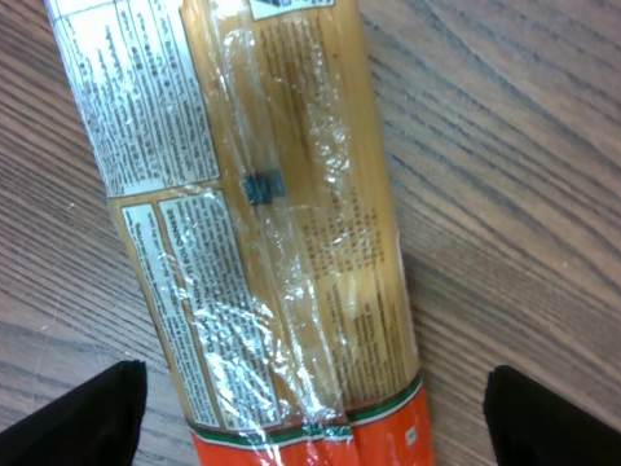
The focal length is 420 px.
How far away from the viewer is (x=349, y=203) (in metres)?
0.113

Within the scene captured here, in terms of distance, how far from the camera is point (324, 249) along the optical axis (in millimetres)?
115

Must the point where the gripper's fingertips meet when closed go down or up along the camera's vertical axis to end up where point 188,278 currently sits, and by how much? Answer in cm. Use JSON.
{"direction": "up", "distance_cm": 2.2}

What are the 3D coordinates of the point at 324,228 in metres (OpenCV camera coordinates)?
(0.004, -0.001, 0.114)

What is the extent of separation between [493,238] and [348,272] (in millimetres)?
63

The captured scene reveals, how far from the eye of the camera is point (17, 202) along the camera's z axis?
0.490 ft

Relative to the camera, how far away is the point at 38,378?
0.167m

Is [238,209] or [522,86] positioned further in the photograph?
[522,86]

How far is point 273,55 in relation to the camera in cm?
10.3

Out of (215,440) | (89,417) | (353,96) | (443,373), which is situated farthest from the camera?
(443,373)

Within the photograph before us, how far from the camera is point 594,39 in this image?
13.2cm

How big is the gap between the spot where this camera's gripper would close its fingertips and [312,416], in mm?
39

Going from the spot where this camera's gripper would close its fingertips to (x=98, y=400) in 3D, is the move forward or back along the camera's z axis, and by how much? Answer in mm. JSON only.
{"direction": "back", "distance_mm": 20}

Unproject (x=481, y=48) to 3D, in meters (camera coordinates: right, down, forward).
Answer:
(0.055, -0.059, 0.133)

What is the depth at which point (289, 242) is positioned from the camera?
11.4 centimetres

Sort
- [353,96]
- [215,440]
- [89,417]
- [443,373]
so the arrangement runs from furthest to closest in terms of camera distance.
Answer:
[443,373], [215,440], [353,96], [89,417]

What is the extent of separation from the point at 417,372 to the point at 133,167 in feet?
0.348

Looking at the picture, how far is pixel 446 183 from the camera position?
144 mm

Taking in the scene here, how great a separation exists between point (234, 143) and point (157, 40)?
31 millimetres

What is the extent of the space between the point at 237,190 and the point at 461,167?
0.078 meters

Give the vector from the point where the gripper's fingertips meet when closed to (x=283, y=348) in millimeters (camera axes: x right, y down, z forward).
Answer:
(-9, -1, 27)

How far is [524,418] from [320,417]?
6.8 centimetres

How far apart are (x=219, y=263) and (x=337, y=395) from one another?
0.175 ft

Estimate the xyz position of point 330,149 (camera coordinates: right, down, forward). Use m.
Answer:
(0.005, -0.022, 0.109)

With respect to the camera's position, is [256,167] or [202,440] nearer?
[256,167]

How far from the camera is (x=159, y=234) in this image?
0.115m

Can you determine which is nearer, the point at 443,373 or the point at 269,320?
the point at 269,320
